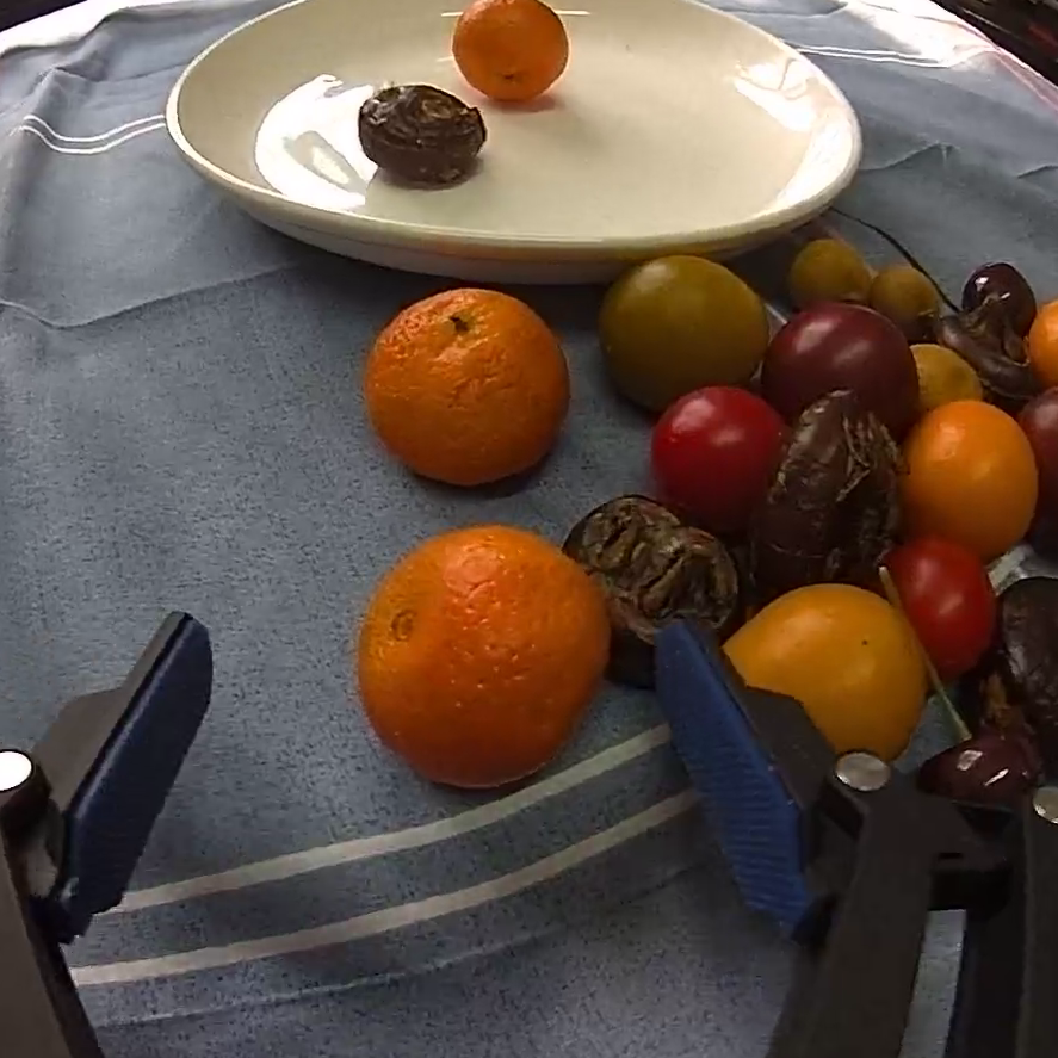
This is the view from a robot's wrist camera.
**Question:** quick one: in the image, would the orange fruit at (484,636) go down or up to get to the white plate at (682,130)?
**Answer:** up

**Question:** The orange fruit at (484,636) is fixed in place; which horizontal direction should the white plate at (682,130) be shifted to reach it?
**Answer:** left

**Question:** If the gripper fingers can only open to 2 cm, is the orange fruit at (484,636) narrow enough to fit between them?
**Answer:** no

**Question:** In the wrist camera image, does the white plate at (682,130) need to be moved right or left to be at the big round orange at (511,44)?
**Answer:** left

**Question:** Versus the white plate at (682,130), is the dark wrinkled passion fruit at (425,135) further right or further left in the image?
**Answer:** left

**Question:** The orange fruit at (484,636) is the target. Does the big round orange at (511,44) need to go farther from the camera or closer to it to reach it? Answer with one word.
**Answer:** closer

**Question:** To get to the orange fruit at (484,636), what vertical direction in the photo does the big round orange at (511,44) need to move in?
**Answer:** down

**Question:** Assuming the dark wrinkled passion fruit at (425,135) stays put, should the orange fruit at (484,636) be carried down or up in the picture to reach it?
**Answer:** up

